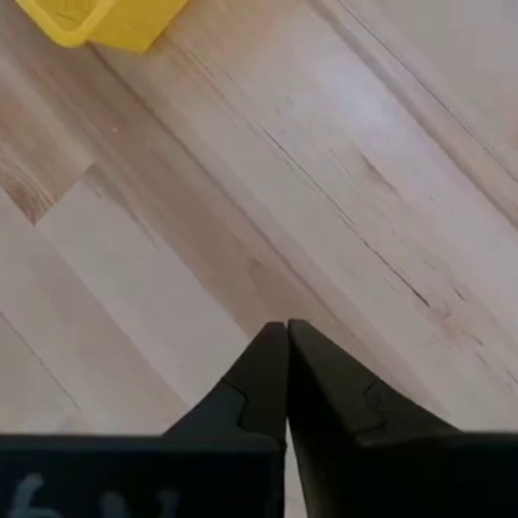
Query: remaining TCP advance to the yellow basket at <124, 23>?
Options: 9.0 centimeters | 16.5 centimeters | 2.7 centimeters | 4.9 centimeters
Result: 9.0 centimeters
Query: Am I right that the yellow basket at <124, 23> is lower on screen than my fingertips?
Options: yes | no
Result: no
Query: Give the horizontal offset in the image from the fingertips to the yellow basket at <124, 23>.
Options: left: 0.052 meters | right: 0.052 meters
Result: left: 0.052 meters
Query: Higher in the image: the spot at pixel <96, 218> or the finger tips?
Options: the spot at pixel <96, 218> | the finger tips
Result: the spot at pixel <96, 218>
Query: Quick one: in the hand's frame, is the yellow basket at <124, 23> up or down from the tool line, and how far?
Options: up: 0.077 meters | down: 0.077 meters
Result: up: 0.077 meters
